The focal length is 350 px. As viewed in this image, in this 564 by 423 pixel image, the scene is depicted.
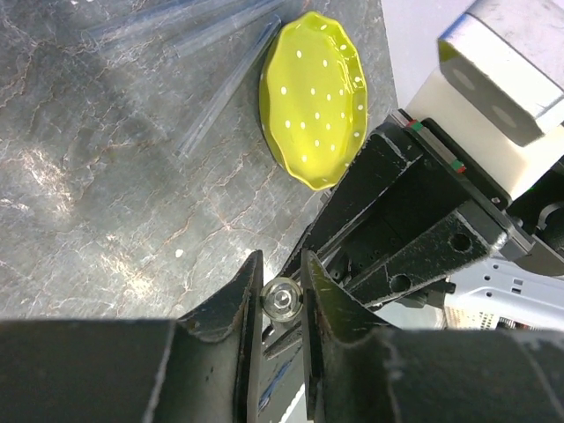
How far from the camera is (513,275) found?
0.38 meters

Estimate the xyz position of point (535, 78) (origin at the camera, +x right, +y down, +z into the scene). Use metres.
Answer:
(0.068, -0.036, 0.093)

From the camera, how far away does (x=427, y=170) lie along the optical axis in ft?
0.46

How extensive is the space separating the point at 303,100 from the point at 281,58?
2.17 inches

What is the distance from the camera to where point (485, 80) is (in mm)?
103

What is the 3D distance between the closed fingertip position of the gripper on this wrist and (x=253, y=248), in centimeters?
22.3

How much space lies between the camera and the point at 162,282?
0.29 meters

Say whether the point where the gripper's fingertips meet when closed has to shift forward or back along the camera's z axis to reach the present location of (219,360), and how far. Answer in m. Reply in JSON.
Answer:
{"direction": "back", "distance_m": 0.102}

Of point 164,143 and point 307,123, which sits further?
point 307,123

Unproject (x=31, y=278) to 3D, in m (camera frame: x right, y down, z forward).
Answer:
(-0.165, 0.043, 0.220)

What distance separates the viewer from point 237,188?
34.3 centimetres

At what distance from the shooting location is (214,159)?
31.9cm

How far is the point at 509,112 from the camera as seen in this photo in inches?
4.27

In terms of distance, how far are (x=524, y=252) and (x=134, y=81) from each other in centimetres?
26.5

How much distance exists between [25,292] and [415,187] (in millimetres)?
241

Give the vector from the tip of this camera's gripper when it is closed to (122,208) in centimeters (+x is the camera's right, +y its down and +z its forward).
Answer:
(-12.2, -2.2, 11.0)

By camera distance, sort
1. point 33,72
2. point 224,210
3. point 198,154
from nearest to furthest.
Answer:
1. point 33,72
2. point 198,154
3. point 224,210

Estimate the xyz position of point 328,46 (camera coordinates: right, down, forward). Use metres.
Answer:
(0.049, -0.198, 0.409)

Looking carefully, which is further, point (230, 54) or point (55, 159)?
point (230, 54)

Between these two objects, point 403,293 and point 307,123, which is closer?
point 403,293

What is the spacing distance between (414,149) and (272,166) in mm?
249

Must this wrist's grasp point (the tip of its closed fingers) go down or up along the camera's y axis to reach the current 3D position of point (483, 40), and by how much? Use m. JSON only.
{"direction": "up", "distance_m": 0.067}

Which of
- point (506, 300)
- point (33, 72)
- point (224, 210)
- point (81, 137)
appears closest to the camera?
point (33, 72)

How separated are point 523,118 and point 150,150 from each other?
0.805 ft

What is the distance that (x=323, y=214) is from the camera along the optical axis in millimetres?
164

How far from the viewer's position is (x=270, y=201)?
38.0 centimetres

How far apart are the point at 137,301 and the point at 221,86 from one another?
200 millimetres
